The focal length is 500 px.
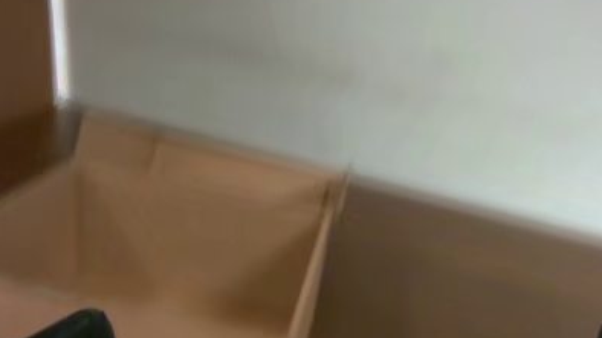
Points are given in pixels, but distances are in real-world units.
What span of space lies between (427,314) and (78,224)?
29.1cm

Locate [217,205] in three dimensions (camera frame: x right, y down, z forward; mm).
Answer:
(-59, 27, 373)

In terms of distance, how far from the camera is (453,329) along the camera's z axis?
1.336ft

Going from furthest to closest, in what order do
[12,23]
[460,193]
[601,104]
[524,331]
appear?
[12,23], [460,193], [601,104], [524,331]

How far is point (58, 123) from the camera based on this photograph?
712 mm

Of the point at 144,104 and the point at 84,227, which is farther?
the point at 144,104

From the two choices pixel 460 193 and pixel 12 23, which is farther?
pixel 12 23

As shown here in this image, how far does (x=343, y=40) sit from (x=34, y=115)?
0.442 m

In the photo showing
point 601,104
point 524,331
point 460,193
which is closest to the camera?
point 524,331

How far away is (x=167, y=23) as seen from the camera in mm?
681

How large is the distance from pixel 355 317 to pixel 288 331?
0.059 m

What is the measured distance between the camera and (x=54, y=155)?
0.622 meters

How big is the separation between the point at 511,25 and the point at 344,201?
0.280 metres

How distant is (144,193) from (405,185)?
366 millimetres

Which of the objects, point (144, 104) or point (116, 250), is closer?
point (116, 250)

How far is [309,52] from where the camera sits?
0.626 meters

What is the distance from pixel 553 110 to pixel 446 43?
0.148m

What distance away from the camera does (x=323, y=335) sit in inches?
15.28

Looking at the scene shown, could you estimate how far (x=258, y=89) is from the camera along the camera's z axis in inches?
26.32

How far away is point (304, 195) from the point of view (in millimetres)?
493

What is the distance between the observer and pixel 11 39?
676 millimetres

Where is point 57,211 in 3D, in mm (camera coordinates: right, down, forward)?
(-171, 30, 375)

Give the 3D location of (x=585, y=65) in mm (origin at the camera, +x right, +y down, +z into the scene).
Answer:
(319, -117, 517)
